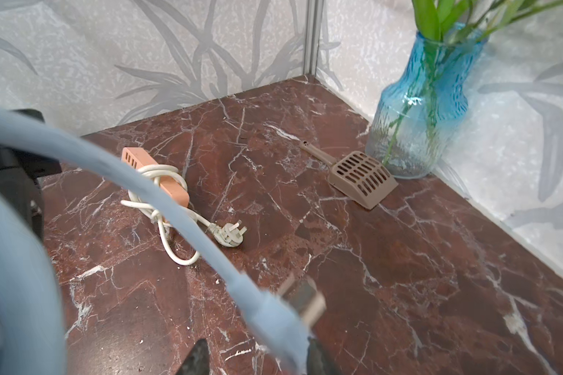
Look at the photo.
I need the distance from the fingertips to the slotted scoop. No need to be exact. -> about 382 mm
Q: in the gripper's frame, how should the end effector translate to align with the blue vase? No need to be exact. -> right: 249 mm, up: 52 mm
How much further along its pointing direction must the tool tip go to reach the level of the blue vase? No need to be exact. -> about 336 mm
